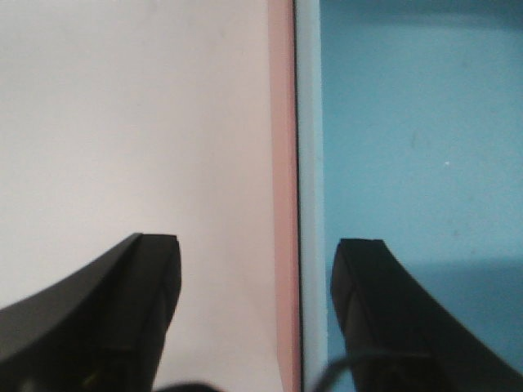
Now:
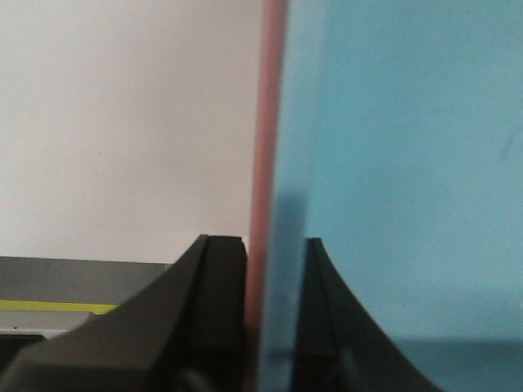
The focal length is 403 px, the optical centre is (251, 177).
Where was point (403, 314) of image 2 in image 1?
out of view
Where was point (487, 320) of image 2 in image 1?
out of view
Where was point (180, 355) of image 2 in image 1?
on the gripper
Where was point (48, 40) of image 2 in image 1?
[144, 200]
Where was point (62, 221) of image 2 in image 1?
hidden
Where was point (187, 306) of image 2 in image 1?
on the gripper
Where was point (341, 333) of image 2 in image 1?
on the gripper
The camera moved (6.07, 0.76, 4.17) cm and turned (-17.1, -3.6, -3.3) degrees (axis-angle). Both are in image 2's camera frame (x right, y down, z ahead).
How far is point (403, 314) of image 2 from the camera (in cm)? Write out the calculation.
Match in image 1: out of view, so can't triangulate
Depth: about 19.7 cm
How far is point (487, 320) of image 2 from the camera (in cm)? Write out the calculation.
Match in image 1: out of view, so can't triangulate
Depth: about 20.3 cm
